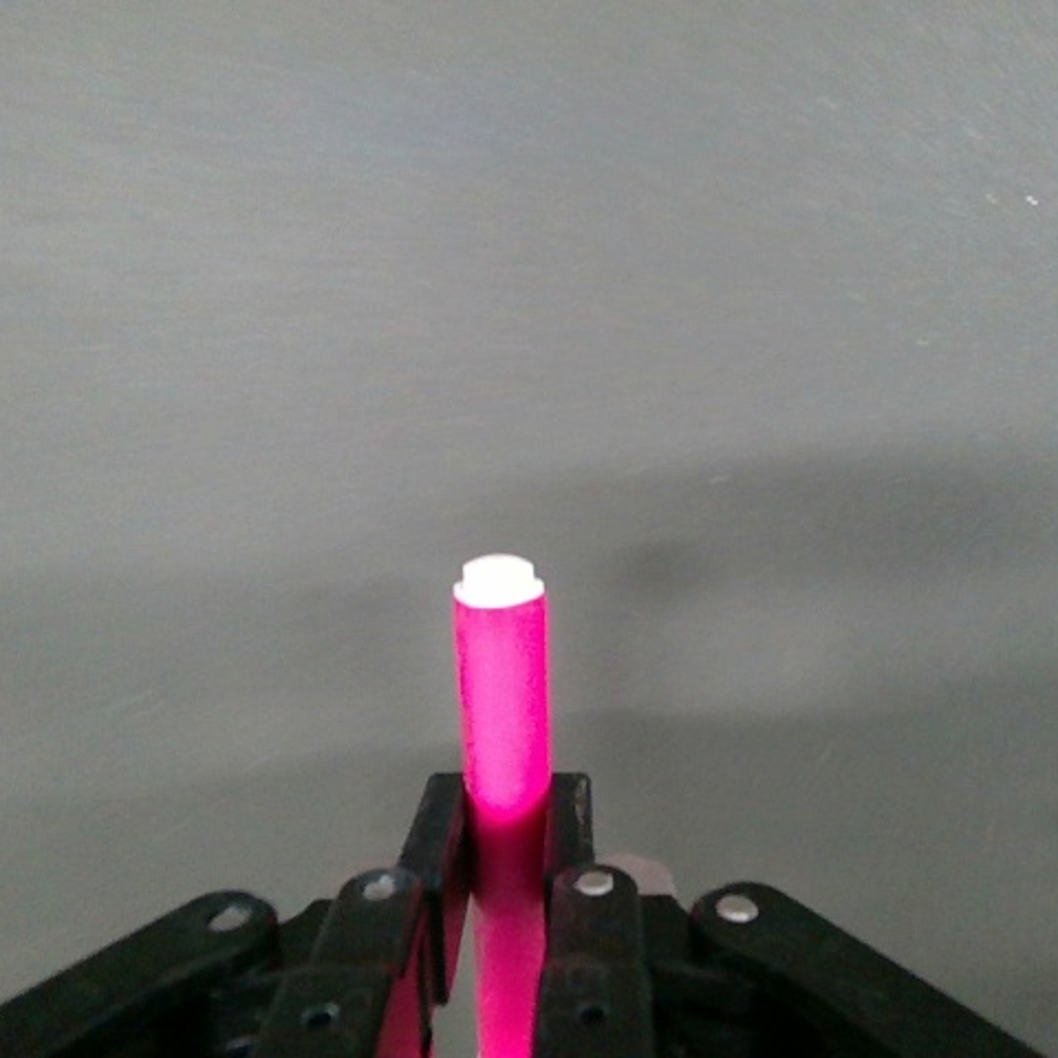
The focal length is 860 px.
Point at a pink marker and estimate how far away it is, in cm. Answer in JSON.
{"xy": [501, 605], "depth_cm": 13.3}
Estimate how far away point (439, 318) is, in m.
0.185
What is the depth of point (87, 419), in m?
0.188
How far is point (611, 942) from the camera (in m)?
0.102
